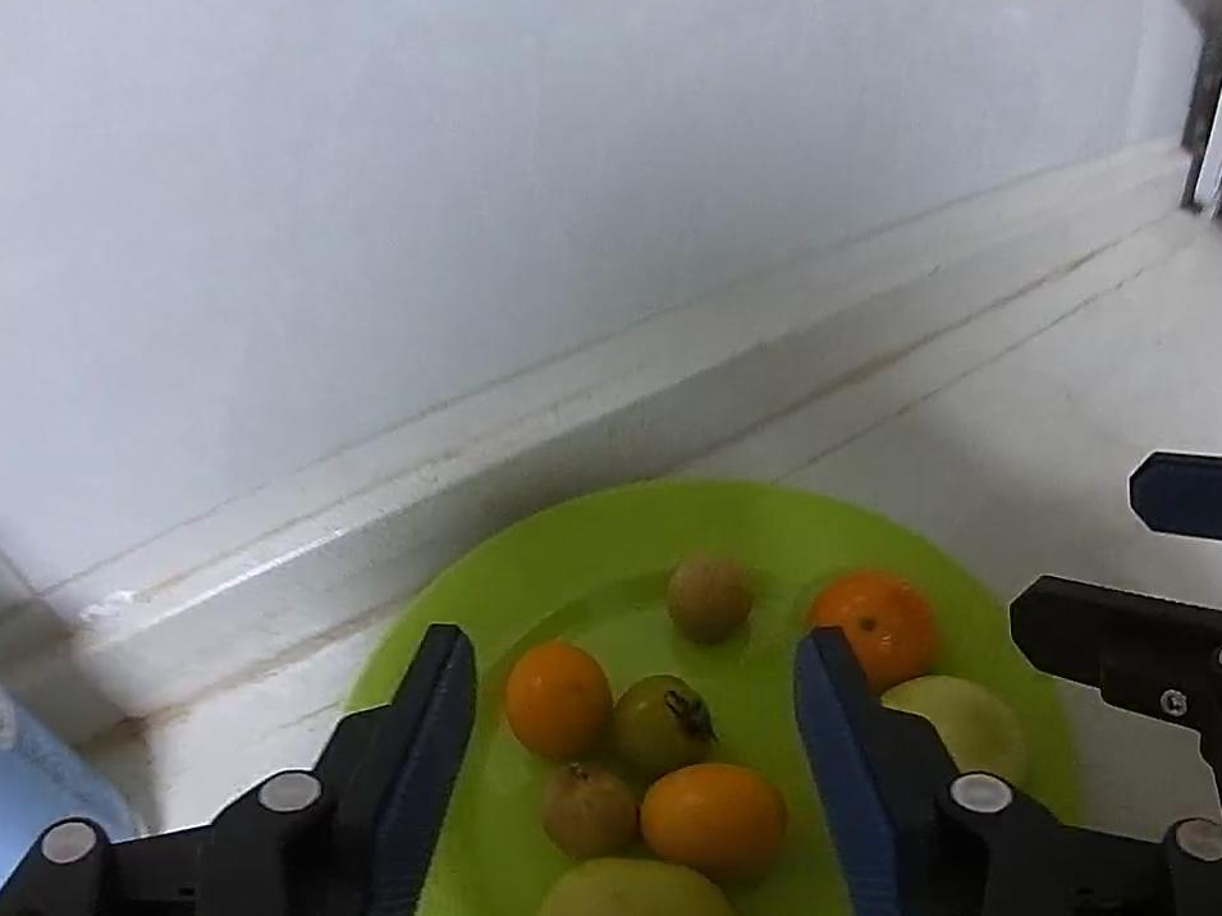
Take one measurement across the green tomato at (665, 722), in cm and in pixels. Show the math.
Actual size ≈ 2.8 cm
Edge pixels: (612, 743), (706, 707)
Apparent size = sqrt((706 - 612)^2 + (743 - 707)^2) = 101 px
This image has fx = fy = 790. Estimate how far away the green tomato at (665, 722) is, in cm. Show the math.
Distance from the camera = focal length * actual size / apparent size = 790 * 2.8 / 101 = 21.9 cm
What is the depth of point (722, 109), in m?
0.25
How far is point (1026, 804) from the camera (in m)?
0.07
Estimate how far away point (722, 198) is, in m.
0.27
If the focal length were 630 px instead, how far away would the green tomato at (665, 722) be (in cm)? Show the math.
Distance from the camera = focal length * actual size / apparent size = 630 * 2.8 / 101 = 17.5 cm
